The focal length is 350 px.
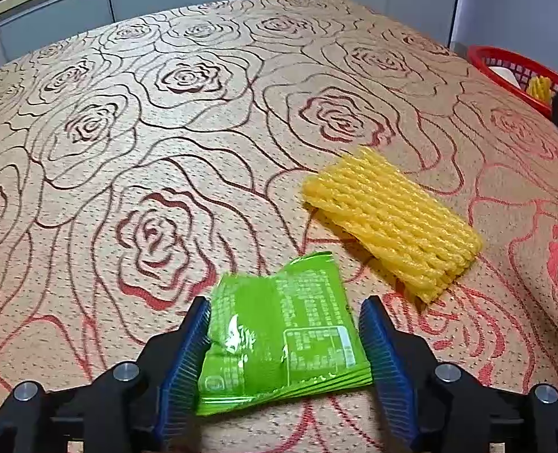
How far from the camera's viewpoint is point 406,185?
0.512 ft

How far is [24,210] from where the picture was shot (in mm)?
171

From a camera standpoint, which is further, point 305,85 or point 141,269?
point 305,85

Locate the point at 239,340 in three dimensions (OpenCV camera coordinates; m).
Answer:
(-0.012, 0.035, 0.104)

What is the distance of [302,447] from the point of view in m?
0.096

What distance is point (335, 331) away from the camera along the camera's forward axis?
0.108 metres

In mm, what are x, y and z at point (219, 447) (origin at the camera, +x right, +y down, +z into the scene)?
(-19, 71, 96)

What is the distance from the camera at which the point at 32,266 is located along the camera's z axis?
5.67 inches

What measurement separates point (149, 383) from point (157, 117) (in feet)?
0.656

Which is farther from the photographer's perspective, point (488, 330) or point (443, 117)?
point (443, 117)

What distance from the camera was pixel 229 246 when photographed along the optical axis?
0.498 ft

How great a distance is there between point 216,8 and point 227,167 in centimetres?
39.1

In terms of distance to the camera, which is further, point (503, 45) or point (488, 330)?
point (503, 45)

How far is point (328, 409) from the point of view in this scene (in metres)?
0.105

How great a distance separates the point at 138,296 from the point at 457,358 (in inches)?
5.04

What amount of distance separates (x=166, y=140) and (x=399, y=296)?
0.538 ft

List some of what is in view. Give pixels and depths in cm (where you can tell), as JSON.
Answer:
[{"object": "table", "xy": [169, 159], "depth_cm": 19.6}, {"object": "yellow foam net", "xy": [389, 219]}, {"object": "green wrapper", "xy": [284, 343], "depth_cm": 10.4}]

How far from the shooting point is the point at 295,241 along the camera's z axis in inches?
6.02
